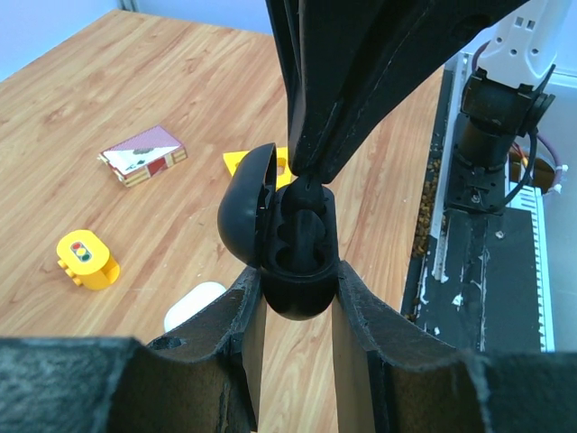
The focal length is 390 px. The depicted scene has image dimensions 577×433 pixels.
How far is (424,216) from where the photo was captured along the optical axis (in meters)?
0.472

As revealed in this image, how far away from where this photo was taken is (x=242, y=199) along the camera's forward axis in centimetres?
11.5

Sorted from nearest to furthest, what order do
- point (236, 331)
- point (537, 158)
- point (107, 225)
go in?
1. point (236, 331)
2. point (107, 225)
3. point (537, 158)

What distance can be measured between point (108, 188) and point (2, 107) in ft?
0.923

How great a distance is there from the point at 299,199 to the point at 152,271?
32.8 cm

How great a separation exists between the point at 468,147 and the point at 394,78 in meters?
0.442

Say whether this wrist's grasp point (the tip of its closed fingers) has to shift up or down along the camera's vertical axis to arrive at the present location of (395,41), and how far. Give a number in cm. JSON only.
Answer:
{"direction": "up", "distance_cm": 6.0}

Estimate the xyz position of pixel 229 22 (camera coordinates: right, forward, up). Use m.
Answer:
(-0.124, 0.827, 0.410)

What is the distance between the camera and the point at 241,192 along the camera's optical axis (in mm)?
117

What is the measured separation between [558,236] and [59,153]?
0.651m

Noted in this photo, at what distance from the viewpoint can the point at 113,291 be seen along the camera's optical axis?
405mm

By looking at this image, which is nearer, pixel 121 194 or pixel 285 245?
pixel 285 245

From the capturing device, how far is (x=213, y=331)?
8.1cm

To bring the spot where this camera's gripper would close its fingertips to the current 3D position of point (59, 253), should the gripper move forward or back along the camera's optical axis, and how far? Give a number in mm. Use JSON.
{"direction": "forward", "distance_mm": 249}

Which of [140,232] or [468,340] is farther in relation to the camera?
[140,232]

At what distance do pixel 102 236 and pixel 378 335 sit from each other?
1.440 ft

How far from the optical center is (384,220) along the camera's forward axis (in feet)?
1.512

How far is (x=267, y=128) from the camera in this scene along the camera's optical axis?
0.579 m

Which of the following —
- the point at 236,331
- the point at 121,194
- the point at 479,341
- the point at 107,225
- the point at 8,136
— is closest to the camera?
the point at 236,331

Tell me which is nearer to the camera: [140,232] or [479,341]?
[479,341]

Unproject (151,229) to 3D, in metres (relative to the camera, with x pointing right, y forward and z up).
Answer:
(-0.158, 0.458, -0.015)

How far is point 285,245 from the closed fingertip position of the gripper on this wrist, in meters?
0.031

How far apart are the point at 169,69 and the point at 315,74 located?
2.176 ft

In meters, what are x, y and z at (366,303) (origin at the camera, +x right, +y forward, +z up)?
(0.020, 0.099, -0.022)

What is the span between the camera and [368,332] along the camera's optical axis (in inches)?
3.23

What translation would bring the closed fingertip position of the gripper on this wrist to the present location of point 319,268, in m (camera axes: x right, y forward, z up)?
(0.005, -0.032, 0.003)

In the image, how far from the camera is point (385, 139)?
0.560m
